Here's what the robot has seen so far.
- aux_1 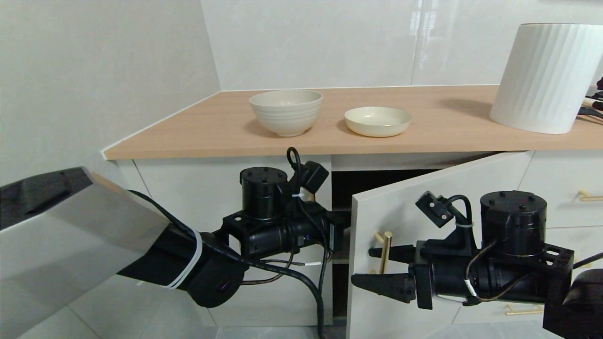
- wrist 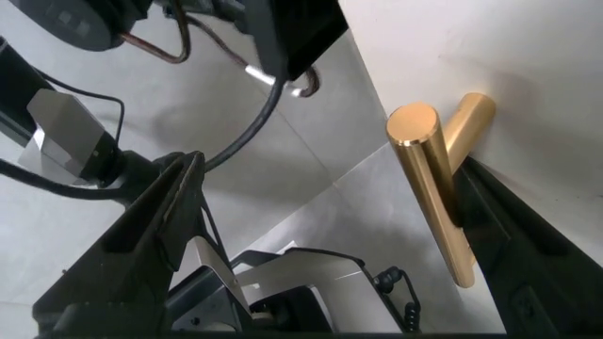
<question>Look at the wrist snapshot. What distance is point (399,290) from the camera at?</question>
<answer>61.0 centimetres from the camera.</answer>
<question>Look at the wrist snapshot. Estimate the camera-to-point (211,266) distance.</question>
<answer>It's 41.4 centimetres away.</answer>
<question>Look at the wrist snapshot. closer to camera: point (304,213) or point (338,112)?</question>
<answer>Going with point (338,112).</answer>
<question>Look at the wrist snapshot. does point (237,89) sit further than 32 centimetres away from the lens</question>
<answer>yes</answer>
